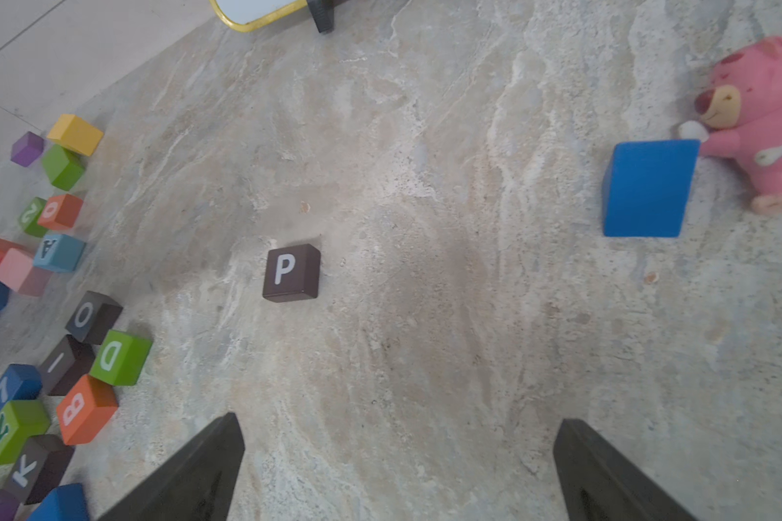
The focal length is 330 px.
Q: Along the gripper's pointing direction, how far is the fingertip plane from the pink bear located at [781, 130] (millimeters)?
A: Approx. 73 mm.
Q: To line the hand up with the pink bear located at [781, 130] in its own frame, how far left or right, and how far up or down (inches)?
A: To line the gripper up with the pink bear located at [781, 130] in its own frame, it should move 5.9 in to the right and 2.7 in up.
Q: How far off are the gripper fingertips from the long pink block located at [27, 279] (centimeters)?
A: About 40.6 cm straight-line.
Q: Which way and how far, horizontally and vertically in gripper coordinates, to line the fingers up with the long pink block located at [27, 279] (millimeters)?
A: Aligning the claw with the long pink block located at [27, 279] in the gripper's frame takes 347 mm to the left and 75 mm down.
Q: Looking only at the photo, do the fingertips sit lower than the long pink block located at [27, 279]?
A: Yes.
